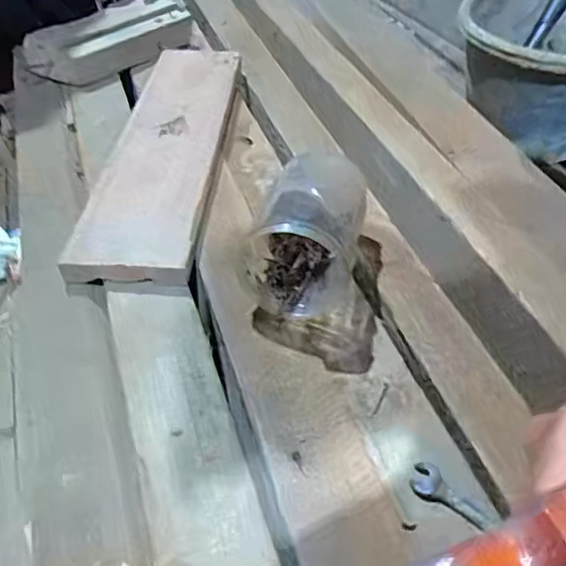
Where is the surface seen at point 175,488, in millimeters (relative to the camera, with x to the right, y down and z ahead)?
(-76, 145, 385)

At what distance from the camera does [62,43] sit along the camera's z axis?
31.36 inches

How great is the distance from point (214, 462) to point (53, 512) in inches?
4.40

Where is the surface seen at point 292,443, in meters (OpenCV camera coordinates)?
(0.007, 0.118, 0.403)

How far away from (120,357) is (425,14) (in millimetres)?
1120

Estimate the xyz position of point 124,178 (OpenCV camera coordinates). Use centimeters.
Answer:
(-17.5, -11.5, 60.2)

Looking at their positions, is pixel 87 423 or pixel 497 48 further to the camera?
pixel 497 48

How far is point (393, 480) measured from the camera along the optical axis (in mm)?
390

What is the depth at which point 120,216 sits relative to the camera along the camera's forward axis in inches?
21.49

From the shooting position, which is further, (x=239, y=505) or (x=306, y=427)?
(x=306, y=427)

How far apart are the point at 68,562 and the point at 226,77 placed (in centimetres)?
66.3

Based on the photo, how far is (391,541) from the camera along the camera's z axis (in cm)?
36.5

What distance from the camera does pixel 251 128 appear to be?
744mm

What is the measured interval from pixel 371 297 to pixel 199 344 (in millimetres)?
177

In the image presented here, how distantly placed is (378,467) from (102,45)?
0.72m

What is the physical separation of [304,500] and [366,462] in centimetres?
5.4

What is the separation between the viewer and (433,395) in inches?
17.95

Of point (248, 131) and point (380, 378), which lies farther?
point (248, 131)

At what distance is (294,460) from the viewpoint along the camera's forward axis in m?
0.39

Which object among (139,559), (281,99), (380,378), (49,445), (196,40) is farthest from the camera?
(196,40)

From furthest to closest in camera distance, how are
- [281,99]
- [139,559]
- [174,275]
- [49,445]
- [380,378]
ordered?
[281,99] > [174,275] > [380,378] > [49,445] > [139,559]

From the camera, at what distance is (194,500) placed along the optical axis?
378 millimetres

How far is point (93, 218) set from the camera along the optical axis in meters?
0.54
